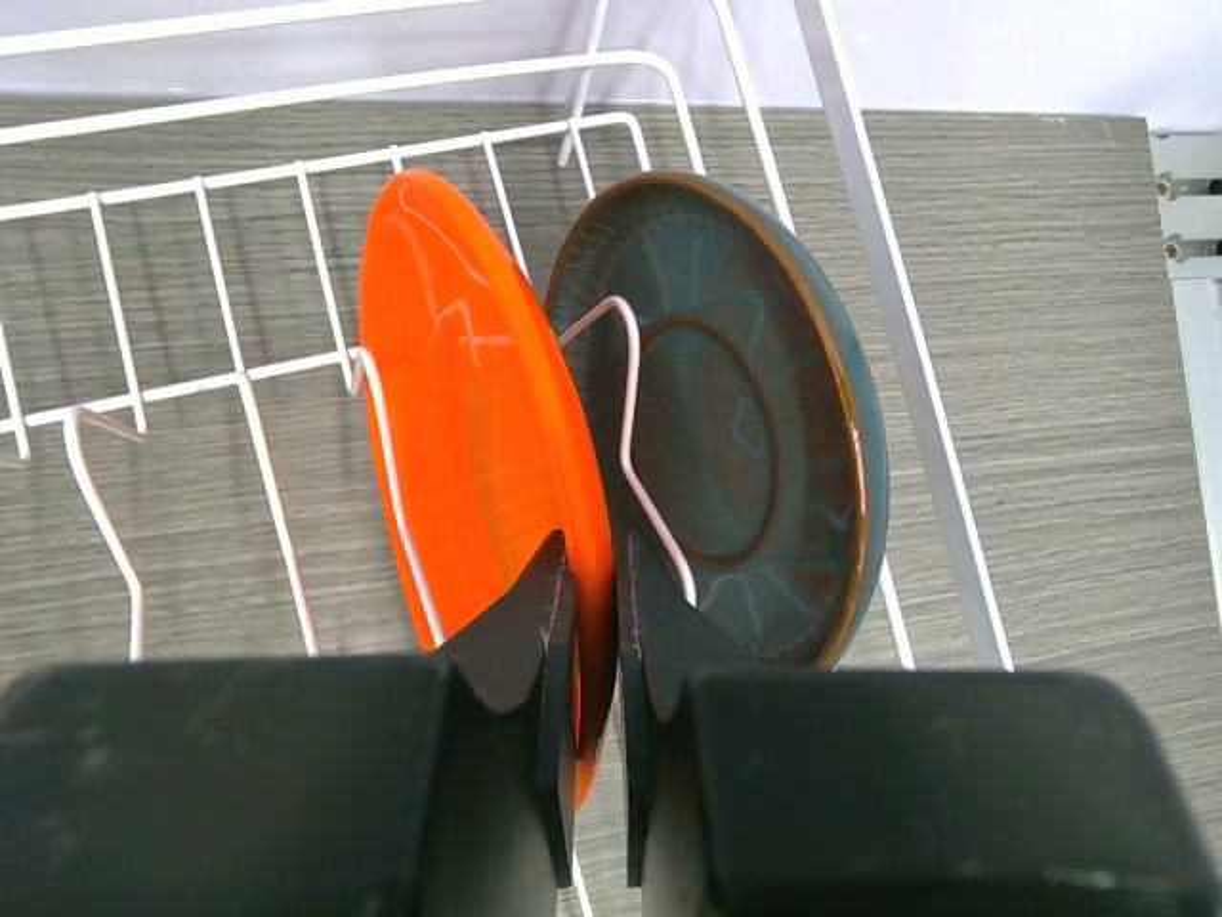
Prompt: Toward the orange plate at (493, 449): must the dish rack at (117, 411) shift left or right in the frame?
Response: right

Prompt: In the picture, would the dish rack at (117, 411) be moved right or left to get to the green plate at (760, 440)?
Response: right

